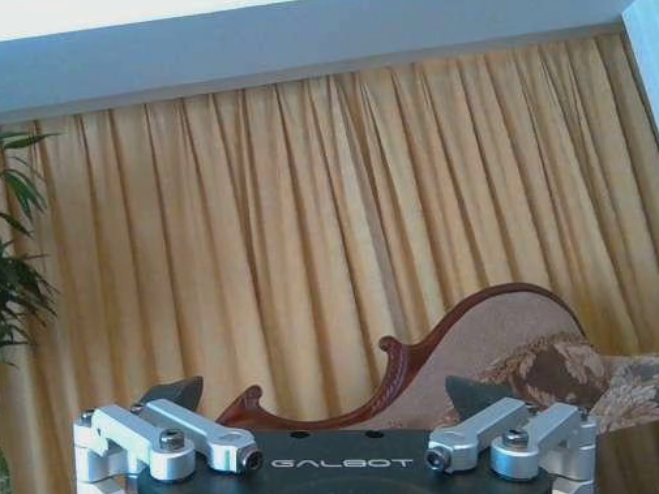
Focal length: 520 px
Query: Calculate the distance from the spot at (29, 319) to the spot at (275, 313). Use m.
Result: 1.17
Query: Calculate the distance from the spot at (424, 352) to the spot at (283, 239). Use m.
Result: 0.94
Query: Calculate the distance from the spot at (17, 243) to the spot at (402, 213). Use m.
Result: 1.92
